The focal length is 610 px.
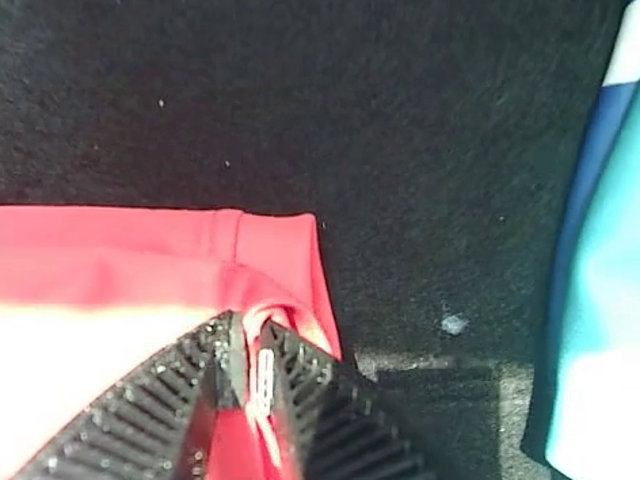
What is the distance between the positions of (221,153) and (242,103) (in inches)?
0.62

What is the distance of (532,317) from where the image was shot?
193 millimetres

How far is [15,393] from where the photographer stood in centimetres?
16.6

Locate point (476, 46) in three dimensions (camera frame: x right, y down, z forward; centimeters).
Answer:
(4.3, -5.4, 17.5)

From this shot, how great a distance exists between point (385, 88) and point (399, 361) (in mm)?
83

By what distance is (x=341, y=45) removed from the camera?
6.84 inches

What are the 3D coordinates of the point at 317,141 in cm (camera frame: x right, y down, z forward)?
(-0.1, -2.9, 17.9)

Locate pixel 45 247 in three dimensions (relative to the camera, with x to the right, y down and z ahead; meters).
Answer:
(-0.078, 0.002, 0.171)

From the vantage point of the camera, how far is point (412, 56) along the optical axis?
17.5 cm

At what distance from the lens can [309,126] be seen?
17.8 centimetres

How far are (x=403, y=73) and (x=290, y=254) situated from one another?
0.197 feet

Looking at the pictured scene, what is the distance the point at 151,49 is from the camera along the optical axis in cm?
17.2

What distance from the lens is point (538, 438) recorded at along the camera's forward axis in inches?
8.03

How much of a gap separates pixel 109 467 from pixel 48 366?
9.0 cm

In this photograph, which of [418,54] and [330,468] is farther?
[418,54]

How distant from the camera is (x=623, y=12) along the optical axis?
173mm

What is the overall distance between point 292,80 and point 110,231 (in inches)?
2.67

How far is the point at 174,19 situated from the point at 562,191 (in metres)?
0.121

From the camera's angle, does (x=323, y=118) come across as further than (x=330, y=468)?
Yes

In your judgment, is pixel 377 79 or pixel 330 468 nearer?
pixel 330 468

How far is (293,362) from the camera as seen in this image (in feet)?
0.403
